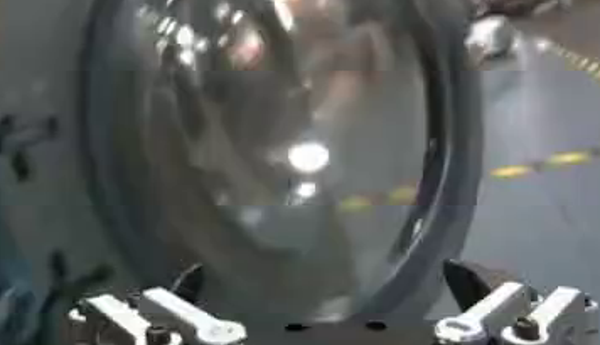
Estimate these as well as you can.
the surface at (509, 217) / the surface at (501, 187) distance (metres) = 0.26
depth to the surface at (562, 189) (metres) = 1.60
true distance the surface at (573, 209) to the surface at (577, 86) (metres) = 1.51
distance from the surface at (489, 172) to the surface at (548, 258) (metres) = 0.70
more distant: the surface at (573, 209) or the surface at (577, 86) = surface at (577, 86)
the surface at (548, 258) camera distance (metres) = 1.25
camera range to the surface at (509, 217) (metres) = 1.52
